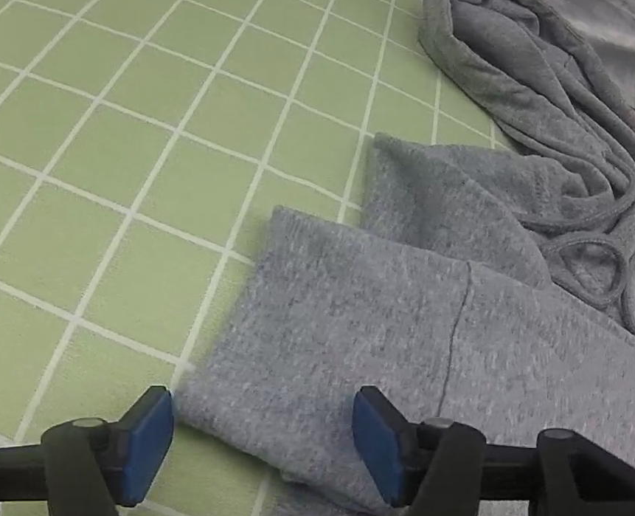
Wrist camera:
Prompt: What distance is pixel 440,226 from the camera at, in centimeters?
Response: 21.0 cm

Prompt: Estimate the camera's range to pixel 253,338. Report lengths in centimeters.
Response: 17.3 cm

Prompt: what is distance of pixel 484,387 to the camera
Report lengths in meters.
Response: 0.180 m

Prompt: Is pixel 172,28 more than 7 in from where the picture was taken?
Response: Yes

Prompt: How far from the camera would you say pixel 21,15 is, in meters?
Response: 0.225 m

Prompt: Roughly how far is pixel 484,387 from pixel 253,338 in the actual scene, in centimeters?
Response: 8.1 cm

